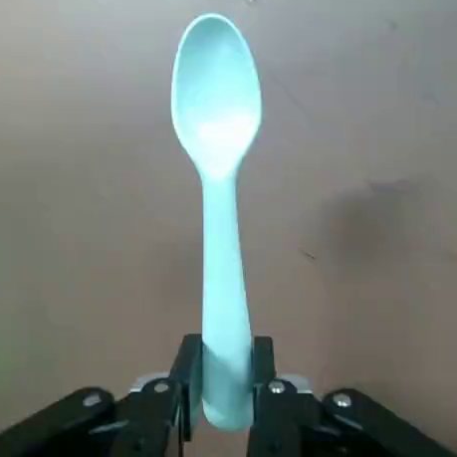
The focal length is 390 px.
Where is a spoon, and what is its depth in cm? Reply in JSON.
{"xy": [215, 94], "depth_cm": 14.9}
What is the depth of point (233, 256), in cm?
14.1
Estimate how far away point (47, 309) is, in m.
0.306
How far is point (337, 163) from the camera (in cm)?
21.5
